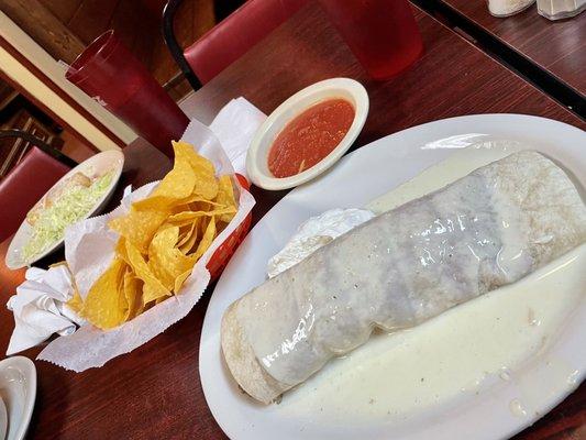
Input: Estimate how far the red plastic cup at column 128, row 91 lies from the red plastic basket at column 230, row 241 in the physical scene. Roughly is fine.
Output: about 26 centimeters
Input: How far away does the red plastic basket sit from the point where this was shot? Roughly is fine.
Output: about 81 centimeters
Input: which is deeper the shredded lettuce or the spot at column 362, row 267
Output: the shredded lettuce
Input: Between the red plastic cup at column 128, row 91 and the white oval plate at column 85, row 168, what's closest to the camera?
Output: the red plastic cup
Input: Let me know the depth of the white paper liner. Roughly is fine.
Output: about 86 centimeters
